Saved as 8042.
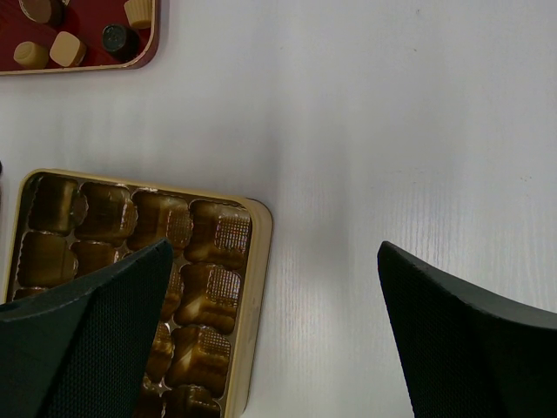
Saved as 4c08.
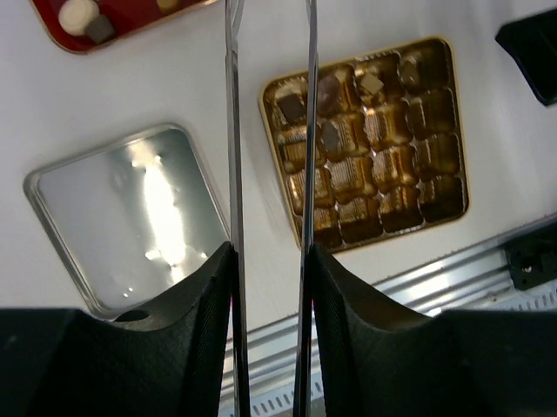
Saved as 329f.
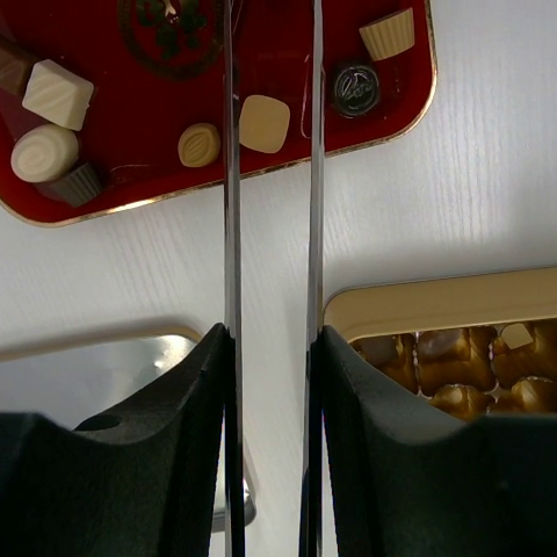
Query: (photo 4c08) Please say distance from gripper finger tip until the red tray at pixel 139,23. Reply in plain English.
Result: My estimate: 11.8 in.
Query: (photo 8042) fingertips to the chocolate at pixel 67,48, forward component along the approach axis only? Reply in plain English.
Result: About 8.1 in, forward only.
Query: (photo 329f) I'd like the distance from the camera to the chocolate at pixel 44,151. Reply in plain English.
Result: 9.4 in or so.
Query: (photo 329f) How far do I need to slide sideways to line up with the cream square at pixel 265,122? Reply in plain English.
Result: Roughly 0.2 in left.
